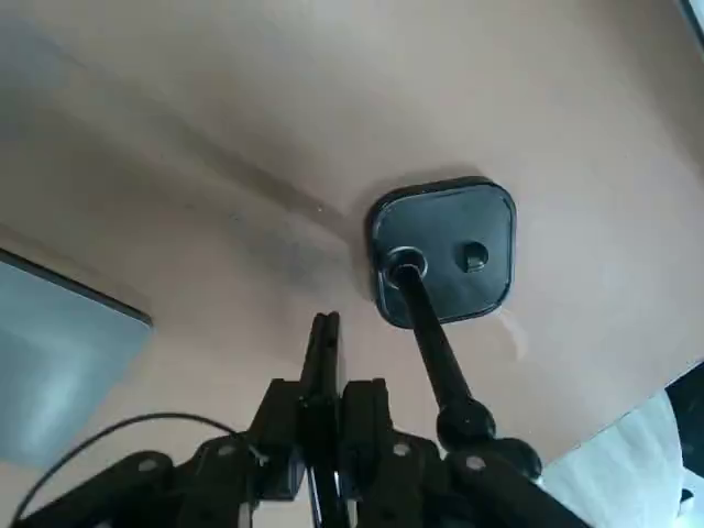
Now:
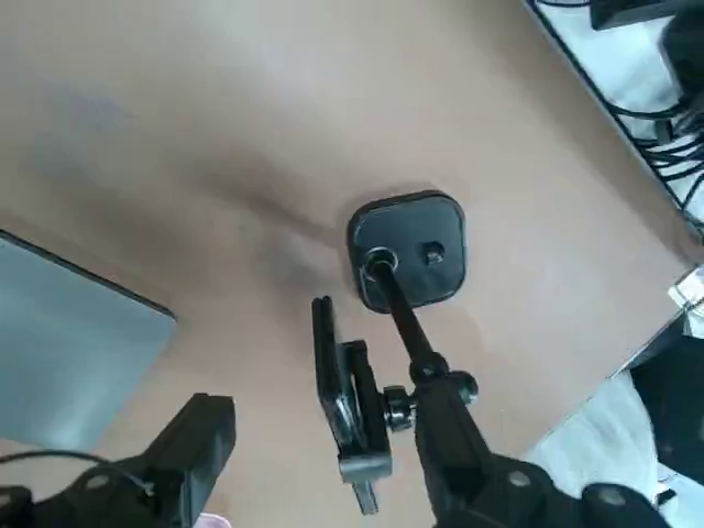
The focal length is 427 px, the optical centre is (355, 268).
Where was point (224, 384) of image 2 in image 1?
[212, 392]
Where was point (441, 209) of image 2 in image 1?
[488, 202]
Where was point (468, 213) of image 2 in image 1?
[519, 207]
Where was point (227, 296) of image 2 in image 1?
[213, 296]
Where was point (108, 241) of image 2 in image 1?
[59, 227]
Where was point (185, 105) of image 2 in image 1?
[152, 48]
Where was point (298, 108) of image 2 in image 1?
[310, 59]
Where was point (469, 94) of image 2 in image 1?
[542, 48]
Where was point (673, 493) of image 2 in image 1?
[690, 494]
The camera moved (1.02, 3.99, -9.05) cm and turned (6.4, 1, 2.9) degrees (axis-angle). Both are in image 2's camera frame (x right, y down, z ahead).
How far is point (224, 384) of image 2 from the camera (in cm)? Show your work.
Same point in image 1: (212, 392)
Lens distortion: small
Corrected for the turn = (212, 392) rotated by (-6.4, -1, -2.9) degrees = (206, 454)
Shift in y = 454 - 384 = 70 px
Pixels from centre = 454 - 268 = 186 px
Depth = (focal length × move down - pixels from centre × move ahead) / shift = (427 × 3.99 - 186 × (-9.05)) / 70 = (1703.73 - (-1683.3)) / 70 = 3387.03 / 70 = 48.4 cm
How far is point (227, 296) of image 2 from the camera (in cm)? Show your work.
Same point in image 1: (213, 296)
Lens distortion: small
Corrected for the turn = (213, 296) rotated by (-6.4, -1, -2.9) degrees = (205, 352)
Shift in y = 352 - 296 = 56 px
Pixels from centre = 352 - 268 = 84 px
Depth = (focal length × move down - pixels from centre × move ahead) / shift = (427 × 3.99 - 84 × (-9.05)) / 56 = (1703.73 - (-760.2)) / 56 = 2463.93 / 56 = 44.0 cm
